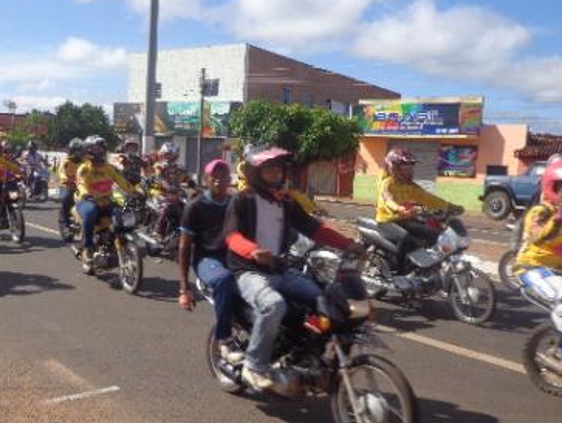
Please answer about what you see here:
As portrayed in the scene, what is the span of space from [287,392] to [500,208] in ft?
71.3

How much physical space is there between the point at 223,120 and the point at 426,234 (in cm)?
3851

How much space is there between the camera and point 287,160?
4882 millimetres

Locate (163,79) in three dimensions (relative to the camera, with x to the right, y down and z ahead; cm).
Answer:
(-883, -983, 5355)

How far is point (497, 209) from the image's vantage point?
24760 mm

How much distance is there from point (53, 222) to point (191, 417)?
12.0 m

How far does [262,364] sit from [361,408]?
2.33 ft

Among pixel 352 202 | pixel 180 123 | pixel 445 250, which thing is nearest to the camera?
pixel 445 250

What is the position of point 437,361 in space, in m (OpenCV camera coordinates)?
(1.34, 1.29, 6.15)

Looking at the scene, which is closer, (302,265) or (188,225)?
(188,225)

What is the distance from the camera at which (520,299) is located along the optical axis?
9.09 metres

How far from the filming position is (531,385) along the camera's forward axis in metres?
5.56

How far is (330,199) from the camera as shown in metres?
35.4

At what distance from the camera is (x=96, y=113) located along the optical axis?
69.4 m

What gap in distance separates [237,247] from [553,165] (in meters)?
2.87

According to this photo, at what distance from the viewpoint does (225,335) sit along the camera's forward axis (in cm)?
492

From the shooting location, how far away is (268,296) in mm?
4382

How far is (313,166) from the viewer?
3818cm

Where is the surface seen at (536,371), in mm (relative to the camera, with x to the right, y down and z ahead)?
(1928, 1209, 5447)

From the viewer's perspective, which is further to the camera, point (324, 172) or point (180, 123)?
point (180, 123)

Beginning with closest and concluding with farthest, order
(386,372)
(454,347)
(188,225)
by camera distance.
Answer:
(386,372) < (188,225) < (454,347)

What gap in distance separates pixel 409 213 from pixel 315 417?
3945 millimetres

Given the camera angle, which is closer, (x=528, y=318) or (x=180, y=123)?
(x=528, y=318)
